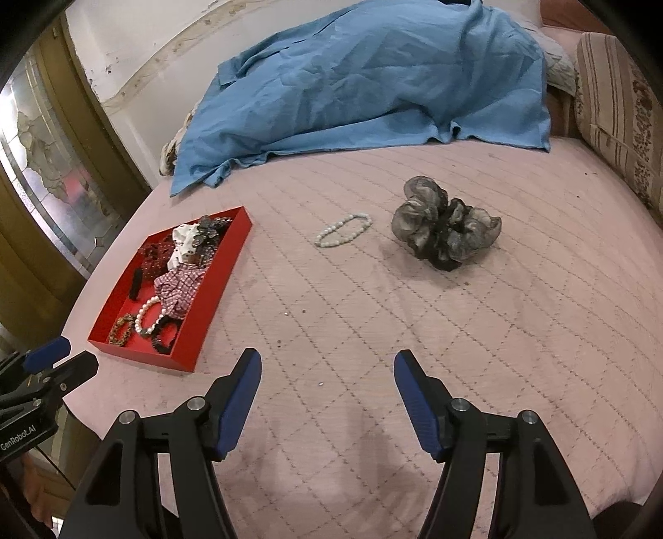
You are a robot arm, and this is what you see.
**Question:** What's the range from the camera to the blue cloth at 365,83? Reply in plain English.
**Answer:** Measured from the camera, the blue cloth at 365,83 is 386mm away.

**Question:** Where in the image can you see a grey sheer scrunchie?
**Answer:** 446,232

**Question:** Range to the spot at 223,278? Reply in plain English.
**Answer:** The estimated depth of the spot at 223,278 from the camera is 289mm.

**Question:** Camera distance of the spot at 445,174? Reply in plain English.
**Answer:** Looking through the camera, the spot at 445,174 is about 319mm away.

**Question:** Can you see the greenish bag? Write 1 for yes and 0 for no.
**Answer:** 0

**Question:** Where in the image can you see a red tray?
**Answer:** 216,274

